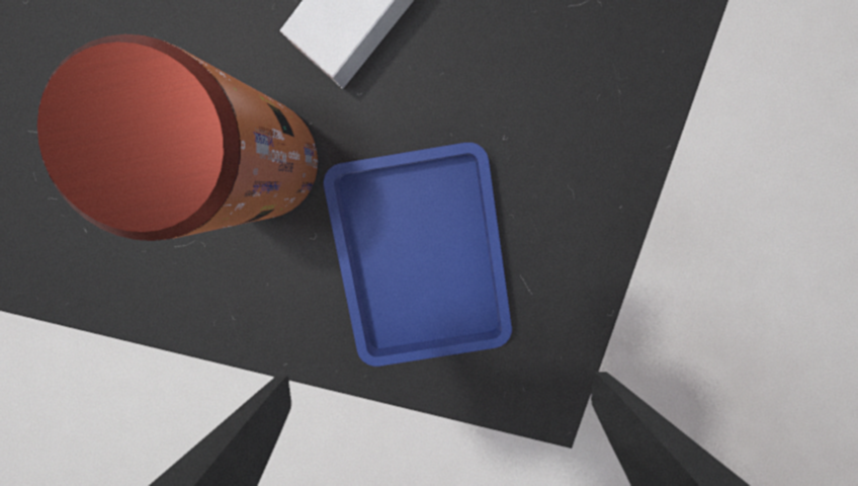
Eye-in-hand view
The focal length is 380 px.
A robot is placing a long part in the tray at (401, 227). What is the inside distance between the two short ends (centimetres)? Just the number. 12
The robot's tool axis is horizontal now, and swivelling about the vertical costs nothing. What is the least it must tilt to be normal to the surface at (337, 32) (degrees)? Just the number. 90
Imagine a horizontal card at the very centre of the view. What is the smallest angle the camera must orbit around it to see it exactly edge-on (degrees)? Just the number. 81
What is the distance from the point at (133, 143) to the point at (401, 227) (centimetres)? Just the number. 14
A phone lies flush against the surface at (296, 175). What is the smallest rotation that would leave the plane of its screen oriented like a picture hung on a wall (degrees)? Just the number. 0
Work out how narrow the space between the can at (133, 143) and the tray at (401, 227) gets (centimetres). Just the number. 1
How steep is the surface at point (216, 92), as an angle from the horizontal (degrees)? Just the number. 46
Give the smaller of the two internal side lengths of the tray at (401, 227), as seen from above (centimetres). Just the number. 9
